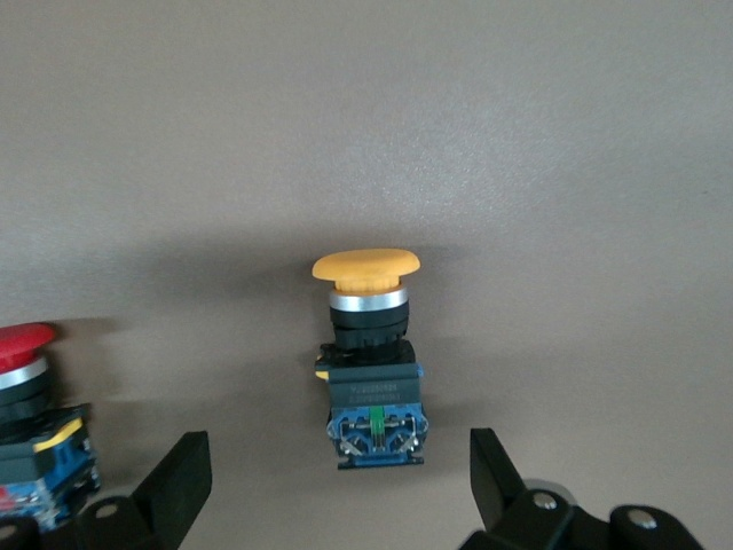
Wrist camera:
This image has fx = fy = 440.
Prompt: How far does pixel column 294, row 196 lie from the point of view of this shot? Don't use digits.
Response: eighteen centimetres

Prompt: How far does the red button at column 23, row 401 lie from the point of view of this shot? Don't use digits.
Response: sixteen centimetres

Prompt: How far does pixel column 268, row 128 lie from the point of view of this shot? Don't use digits.
Response: eighteen centimetres

Prompt: How far does pixel column 397, row 214 lie from the point of view of this shot? Don't use digits.
Response: eighteen centimetres

